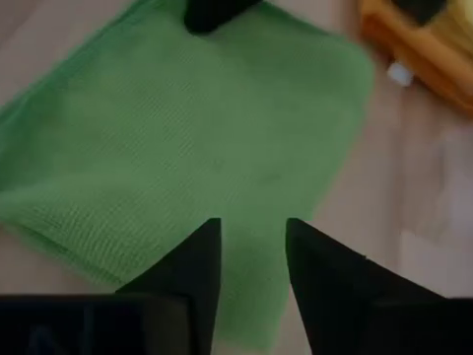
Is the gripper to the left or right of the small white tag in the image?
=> left
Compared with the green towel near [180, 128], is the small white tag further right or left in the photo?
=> right
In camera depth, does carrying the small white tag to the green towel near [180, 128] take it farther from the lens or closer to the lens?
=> closer
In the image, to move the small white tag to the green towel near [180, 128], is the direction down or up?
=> down
